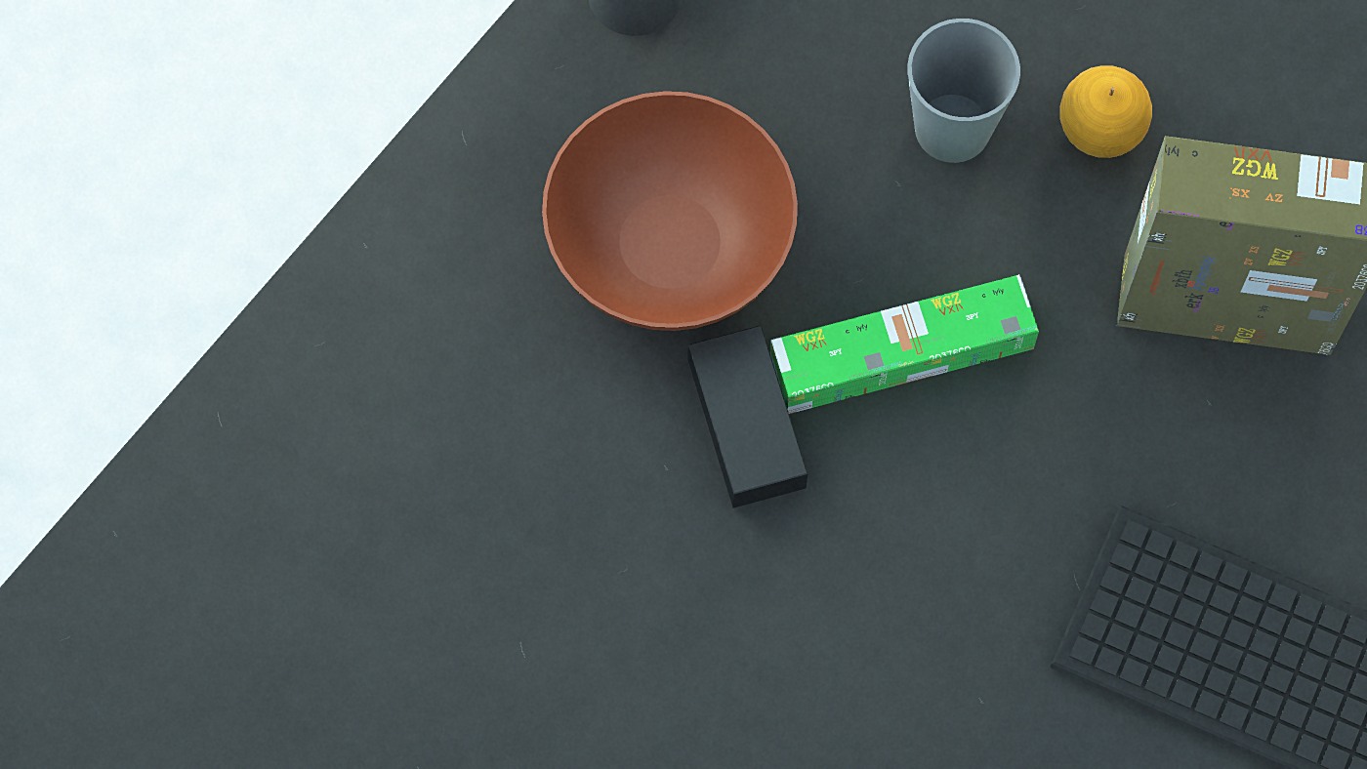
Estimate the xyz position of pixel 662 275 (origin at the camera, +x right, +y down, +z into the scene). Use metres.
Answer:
(-0.016, -0.081, 2.514)

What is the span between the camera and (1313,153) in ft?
8.373

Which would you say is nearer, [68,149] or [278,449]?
[278,449]

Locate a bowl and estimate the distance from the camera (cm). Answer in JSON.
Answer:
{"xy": [670, 210], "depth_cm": 253.1}

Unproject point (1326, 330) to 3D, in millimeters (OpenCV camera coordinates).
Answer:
(465, -39, 2453)

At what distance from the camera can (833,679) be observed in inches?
95.12

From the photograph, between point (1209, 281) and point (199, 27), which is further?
point (199, 27)

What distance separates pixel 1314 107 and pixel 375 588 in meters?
0.794

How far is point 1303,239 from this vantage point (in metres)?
2.304

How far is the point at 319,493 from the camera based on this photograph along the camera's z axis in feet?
8.074

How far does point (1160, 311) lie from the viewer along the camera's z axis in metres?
2.466

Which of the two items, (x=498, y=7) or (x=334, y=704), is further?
(x=498, y=7)

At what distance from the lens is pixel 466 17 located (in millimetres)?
3633

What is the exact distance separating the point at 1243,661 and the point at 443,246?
0.659m

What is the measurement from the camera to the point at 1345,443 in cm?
247.6

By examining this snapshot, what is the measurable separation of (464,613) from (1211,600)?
0.533 m

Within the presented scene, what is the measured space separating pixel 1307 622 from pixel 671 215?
55.3 cm

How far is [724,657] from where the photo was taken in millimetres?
2421
